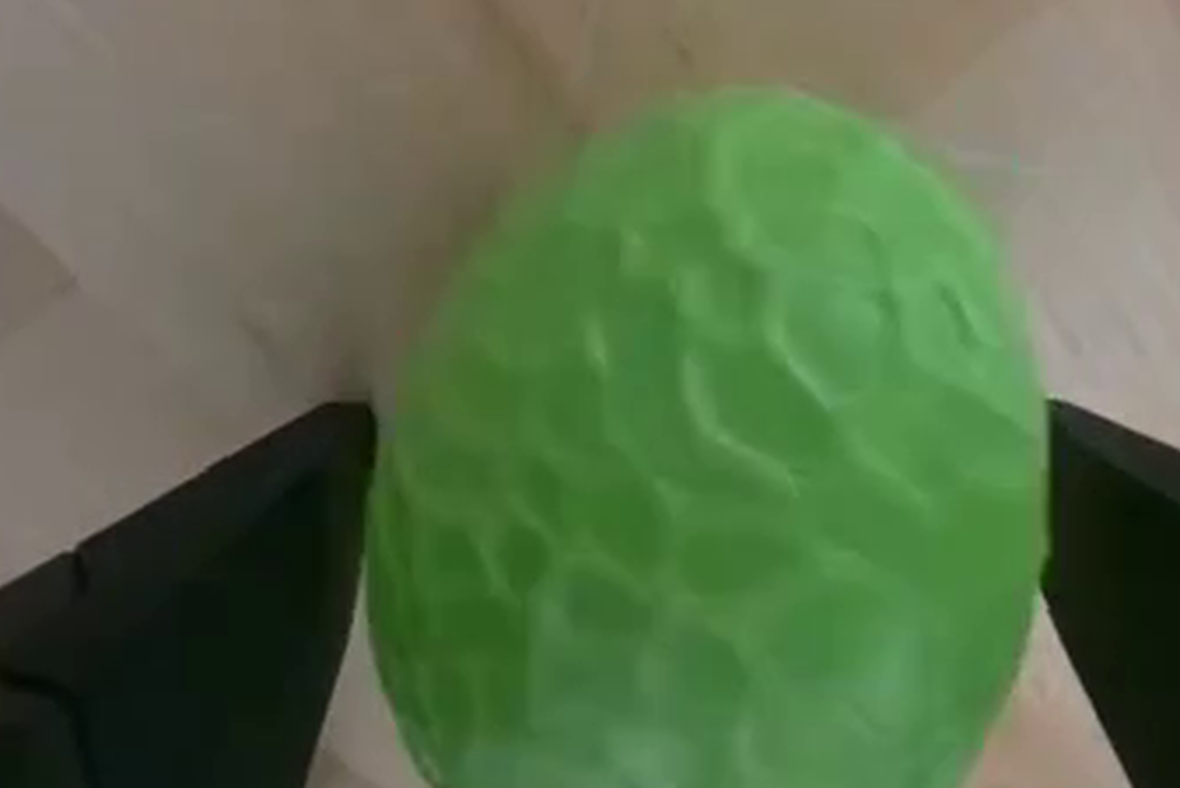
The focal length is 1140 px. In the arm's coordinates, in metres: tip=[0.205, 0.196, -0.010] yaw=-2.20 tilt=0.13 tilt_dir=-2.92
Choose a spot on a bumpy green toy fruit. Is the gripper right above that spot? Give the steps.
Bumpy green toy fruit: pixel (712, 495)
Going straight down, the gripper lands at: (722, 450)
Error right in the picture ≈ -0.006 m
Error up in the picture ≈ 0.015 m (measured in the arm's xy plane; from this camera angle, the point appears below the landing spot)
Picture right, in the arm's axes = (cos(yaw), sin(yaw)) = (cos(-2.20), sin(-2.20)) = (-0.589, -0.808)
Picture up, in the arm's axes = (-sin(yaw), cos(yaw)) = (0.808, -0.589)
Move = error right · picture right + error up · picture up = -0.006 · (-0.589, -0.808) + 0.015 · (0.808, -0.589) = (0.016, -0.004) m
Target = tip + move = (0.205, 0.196) + (0.016, -0.004) = (0.221, 0.192) m
Length of the move = √(0.016² + (-0.004)²) = 0.016 m
Lined up (within 0.02 m)? 0.016 < 0.02, so yes
